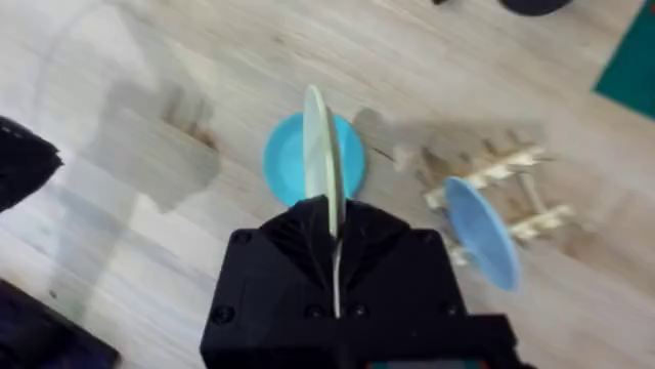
Input: Is the camera closer to the point at x=467, y=73 than to the point at x=76, y=101?
Output: Yes.
Input: How far into the scene is the point at x=288, y=91, counting from the camera in meters? Leave out the unit.
Output: 0.423
Input: Which of the point at x=606, y=263 or the point at x=66, y=137 is the shorter distance from the camera?
Output: point at x=606, y=263
Input: Along the viewing direction, how far away is the point at x=274, y=21 in meters? Leave out the unit.
Output: 0.420
